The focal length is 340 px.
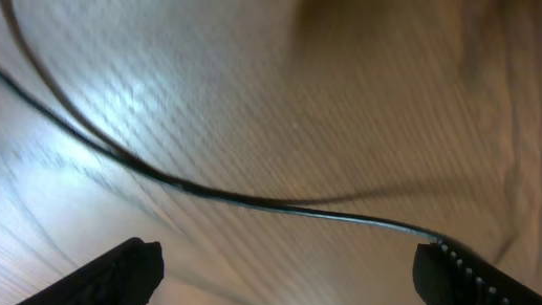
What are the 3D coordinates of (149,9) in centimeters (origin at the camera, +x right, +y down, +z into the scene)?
(-5.2, -6.1, 14.5)

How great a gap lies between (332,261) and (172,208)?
0.364ft

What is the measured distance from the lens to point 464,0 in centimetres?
14.2

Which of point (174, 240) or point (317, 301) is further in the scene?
point (317, 301)

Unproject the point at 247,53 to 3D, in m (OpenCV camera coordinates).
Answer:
(-0.010, -0.045, 0.155)

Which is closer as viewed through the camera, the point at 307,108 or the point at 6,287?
the point at 307,108

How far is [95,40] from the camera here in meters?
0.152

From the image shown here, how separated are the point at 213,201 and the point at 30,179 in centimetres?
9.9

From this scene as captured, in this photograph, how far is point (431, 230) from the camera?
0.711 feet

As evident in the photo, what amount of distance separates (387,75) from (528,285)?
216 mm

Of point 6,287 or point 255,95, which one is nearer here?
point 255,95

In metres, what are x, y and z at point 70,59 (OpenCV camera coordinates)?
(-0.090, -0.042, 0.156)

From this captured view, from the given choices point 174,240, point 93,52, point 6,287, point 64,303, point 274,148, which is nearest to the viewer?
point 64,303

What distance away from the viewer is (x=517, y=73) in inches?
6.32

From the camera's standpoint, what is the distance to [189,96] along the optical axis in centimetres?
16.6

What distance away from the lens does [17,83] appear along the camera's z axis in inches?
6.39

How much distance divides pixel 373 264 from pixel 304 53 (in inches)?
6.11

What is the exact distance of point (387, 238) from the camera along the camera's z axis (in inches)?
8.67

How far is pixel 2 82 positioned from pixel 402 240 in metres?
0.236

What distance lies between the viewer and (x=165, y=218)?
208mm

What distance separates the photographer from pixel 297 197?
0.659 ft

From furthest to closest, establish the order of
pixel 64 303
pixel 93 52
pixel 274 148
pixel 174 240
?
pixel 174 240 > pixel 274 148 > pixel 93 52 > pixel 64 303

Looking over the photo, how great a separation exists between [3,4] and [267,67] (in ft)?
0.370
